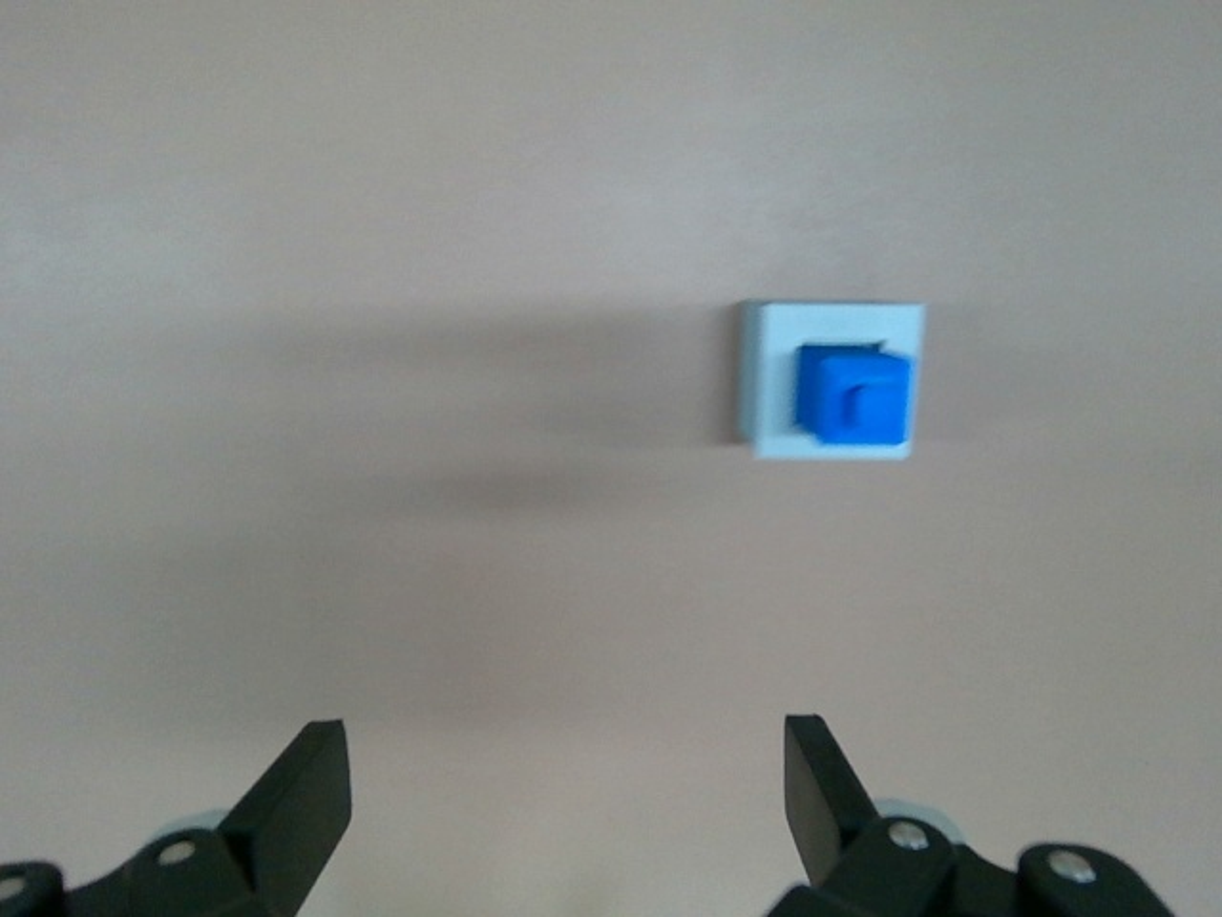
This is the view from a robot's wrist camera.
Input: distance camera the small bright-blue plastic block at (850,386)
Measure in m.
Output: Estimated at 0.383 metres.
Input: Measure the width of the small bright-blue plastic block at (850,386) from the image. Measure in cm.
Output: Looks like 6.2 centimetres.
